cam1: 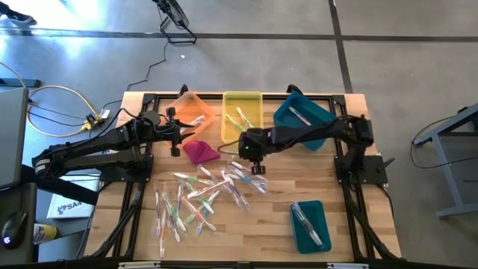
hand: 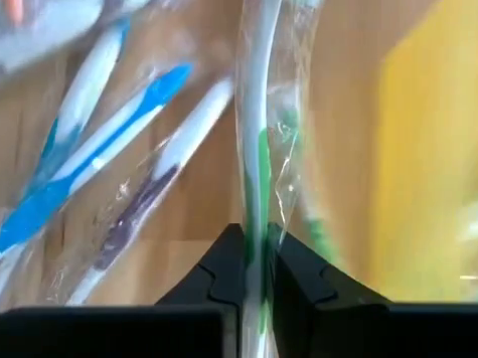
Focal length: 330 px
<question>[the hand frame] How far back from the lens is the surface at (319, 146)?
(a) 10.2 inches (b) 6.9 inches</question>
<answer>b</answer>
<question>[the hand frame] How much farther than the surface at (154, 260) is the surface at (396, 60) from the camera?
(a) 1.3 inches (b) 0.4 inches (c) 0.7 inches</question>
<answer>a</answer>
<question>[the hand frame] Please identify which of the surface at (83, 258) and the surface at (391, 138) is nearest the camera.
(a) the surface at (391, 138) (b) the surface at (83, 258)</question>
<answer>b</answer>
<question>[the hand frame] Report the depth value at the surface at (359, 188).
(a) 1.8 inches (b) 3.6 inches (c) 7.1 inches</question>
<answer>c</answer>
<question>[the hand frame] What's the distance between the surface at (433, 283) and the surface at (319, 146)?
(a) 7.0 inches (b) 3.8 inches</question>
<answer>b</answer>
